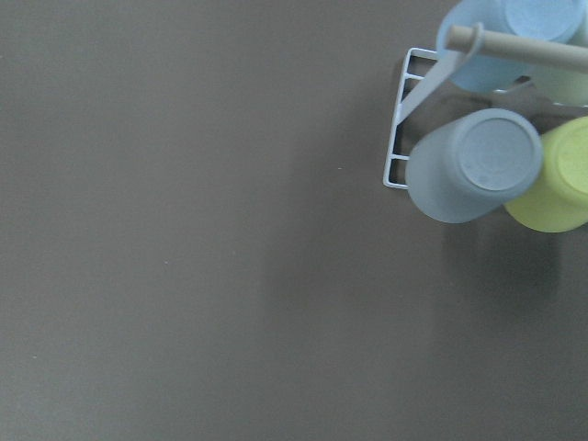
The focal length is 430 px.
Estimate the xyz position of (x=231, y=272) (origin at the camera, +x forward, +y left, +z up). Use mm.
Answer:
(407, 60, -47)

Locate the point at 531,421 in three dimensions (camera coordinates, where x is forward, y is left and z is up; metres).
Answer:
(0.405, -0.226, -0.189)

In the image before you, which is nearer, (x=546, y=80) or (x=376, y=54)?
(x=546, y=80)

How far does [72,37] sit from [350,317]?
38.1 centimetres

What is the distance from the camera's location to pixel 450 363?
16.00 inches

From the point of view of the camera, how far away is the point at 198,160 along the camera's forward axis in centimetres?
41.1

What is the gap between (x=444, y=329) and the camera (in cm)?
40.8

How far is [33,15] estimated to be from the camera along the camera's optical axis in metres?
0.413

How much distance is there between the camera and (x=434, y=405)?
405 mm

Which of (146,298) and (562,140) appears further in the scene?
(146,298)

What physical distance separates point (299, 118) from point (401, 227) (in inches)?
5.70

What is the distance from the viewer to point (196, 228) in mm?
408

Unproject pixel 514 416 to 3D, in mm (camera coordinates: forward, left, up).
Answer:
(405, -210, -184)

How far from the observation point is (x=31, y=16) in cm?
41.3

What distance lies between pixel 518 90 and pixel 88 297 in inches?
18.14

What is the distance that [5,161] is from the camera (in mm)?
408

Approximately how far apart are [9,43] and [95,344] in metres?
0.302

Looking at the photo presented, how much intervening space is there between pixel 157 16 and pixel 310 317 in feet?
1.074

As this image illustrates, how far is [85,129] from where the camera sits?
1.346ft

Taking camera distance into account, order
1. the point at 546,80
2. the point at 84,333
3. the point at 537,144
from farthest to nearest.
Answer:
1. the point at 84,333
2. the point at 546,80
3. the point at 537,144

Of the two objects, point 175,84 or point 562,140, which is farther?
point 175,84

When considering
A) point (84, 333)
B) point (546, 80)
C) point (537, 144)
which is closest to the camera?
point (537, 144)

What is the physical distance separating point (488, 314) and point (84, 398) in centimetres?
39.1
